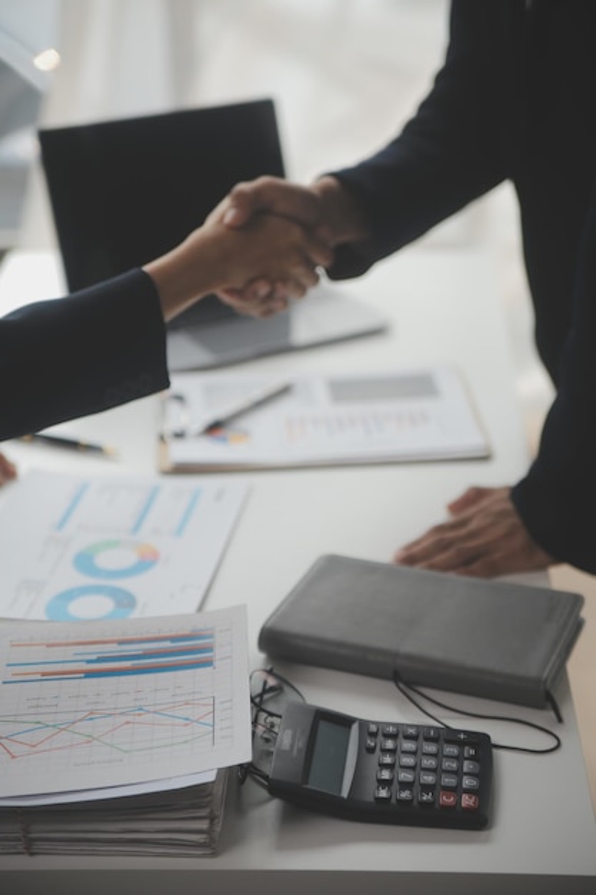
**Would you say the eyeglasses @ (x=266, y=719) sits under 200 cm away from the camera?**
Yes

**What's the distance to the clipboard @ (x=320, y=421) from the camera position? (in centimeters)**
152 cm

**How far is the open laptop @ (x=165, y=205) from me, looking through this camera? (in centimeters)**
170 cm

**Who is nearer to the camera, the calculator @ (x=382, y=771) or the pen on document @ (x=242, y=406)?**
The calculator

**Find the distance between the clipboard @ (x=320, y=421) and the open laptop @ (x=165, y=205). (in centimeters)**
32 cm

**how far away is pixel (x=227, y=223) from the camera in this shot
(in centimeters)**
156 cm

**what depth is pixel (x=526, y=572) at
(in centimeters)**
128 cm

